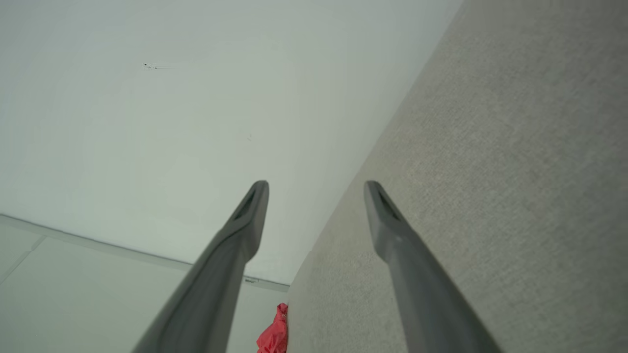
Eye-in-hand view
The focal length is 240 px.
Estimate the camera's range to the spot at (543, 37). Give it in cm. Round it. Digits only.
17
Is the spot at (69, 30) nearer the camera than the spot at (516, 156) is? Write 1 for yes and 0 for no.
0
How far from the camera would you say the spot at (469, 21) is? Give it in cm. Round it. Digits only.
28
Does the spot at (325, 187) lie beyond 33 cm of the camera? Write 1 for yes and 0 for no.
1
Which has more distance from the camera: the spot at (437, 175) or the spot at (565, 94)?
spot at (437, 175)
